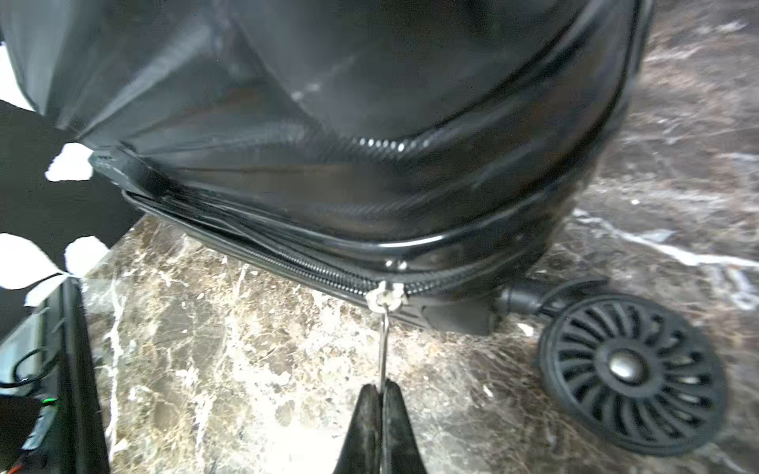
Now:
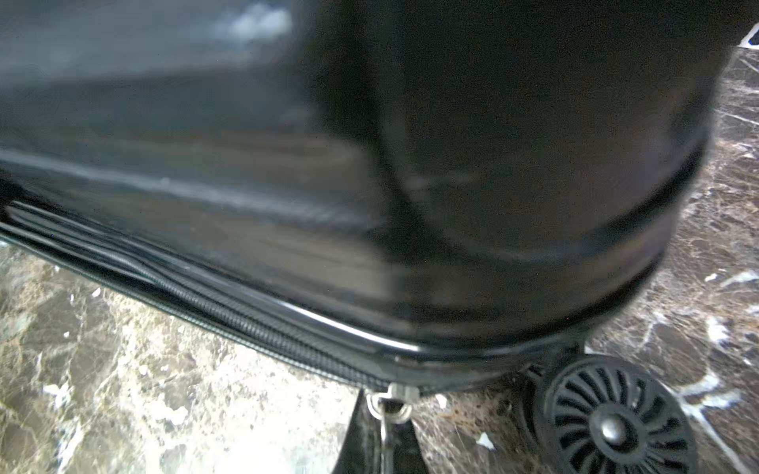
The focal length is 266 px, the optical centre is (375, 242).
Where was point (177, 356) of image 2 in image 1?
[273, 333]
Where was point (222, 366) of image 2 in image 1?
[312, 334]
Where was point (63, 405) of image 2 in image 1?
[193, 384]
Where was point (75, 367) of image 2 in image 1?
[196, 354]
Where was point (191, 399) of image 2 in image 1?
[291, 364]
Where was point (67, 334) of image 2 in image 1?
[185, 331]
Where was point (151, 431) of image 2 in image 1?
[263, 393]
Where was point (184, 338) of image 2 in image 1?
[275, 317]
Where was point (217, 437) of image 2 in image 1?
[318, 391]
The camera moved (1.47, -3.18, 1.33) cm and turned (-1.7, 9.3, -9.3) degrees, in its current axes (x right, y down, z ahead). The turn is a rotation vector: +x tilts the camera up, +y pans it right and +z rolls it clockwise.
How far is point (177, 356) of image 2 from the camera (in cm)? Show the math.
Match in image 1: (273, 333)
Lens distortion: small
Without the rotation = (273, 333) rotated by (1.7, -9.3, 9.3) degrees = (207, 309)
Disparity in y = 309 − 356 = -47 px
Pixels from centre = 309 − 242 = 67 px
Depth = (focal length × move down − pixels from centre × move ahead) / disparity = (266 × (-3.18) − 67 × 1.33) / (-47) = (-845.88 − 89.11) / (-47) = -934.99 / (-47) = 19.9 cm
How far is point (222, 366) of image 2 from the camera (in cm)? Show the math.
Match in image 1: (312, 334)
Lens distortion: small, but non-square pixels can throw off triangulation
Estimated depth ≈ 18.9 cm
